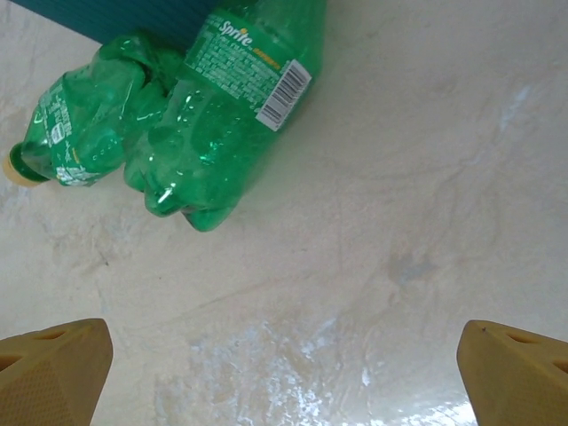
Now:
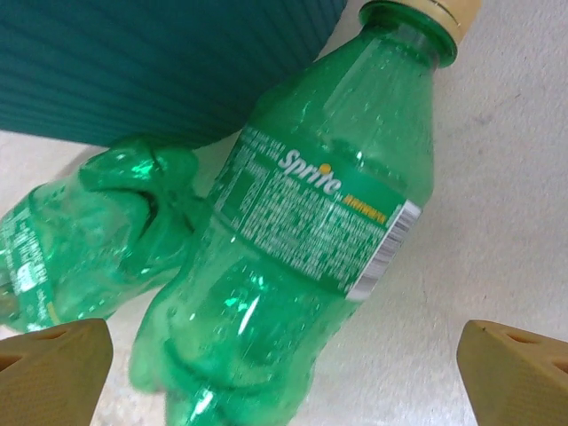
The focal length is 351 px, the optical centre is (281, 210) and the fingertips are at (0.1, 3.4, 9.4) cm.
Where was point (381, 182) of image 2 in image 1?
[276, 41]
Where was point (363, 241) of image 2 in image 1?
[265, 79]
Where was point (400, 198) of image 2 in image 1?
[289, 55]
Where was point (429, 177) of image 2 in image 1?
[316, 54]
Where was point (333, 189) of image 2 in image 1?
[247, 43]
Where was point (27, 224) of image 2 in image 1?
[59, 96]
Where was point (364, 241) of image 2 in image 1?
[266, 80]
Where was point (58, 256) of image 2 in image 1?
[80, 115]
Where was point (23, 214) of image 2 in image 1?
[58, 89]
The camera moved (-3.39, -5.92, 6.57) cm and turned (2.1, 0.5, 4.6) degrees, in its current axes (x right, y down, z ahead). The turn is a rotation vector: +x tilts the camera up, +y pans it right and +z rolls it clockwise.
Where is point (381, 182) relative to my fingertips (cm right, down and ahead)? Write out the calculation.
In image 1: (276, 41)
Lens distortion: small
With the camera's turn undone = (276, 41) rotated by (-2.1, -0.5, -4.6) degrees = (260, 58)
Disparity in y = 58 - 182 = -124 px
Pixels from centre = 58 - 210 = -152 px
Depth = (focal length * move down - pixels from centre * move ahead) / disparity = (351 * (-5.92) - (-152) * 6.57) / (-124) = (-2077.92 - (-998.64)) / (-124) = -1079.28 / (-124) = 8.7 cm
Right of the camera = (x - centre x) * depth / focal length = (381 - 281) * 8.7 / 351 = 2.5 cm
Down from the camera = (y - centre y) * depth / focal length = (182 - 210) * 8.7 / 351 = -0.7 cm
Offset = (right, down, depth) - fingertips = (2.5, -0.7, 8.7) - (0.1, 3.4, 9.4) = (2.4, -4.1, -0.7) cm
If I closed now, would that point be between the fingertips? no
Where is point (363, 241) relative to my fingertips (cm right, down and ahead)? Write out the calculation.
In image 1: (265, 79)
Lens distortion: small
With the camera's turn undone = (265, 79) rotated by (-2.1, -0.5, -4.6) degrees = (252, 95)
Disparity in y = 95 - 241 = -146 px
Pixels from centre = 95 - 210 = -115 px
Depth = (focal length * move down - pixels from centre * move ahead) / disparity = (351 * (-5.92) - (-115) * 6.57) / (-146) = (-2077.92 - (-755.55)) / (-146) = -1322.37 / (-146) = 9.1 cm
Right of the camera = (x - centre x) * depth / focal length = (363 - 281) * 9.1 / 351 = 2.1 cm
Down from the camera = (y - centre y) * depth / focal length = (241 - 210) * 9.1 / 351 = 0.8 cm
Offset = (right, down, depth) - fingertips = (2.1, 0.8, 9.1) - (0.1, 3.4, 9.4) = (2.0, -2.6, -0.3) cm
If I closed now, would that point be between the fingertips? no
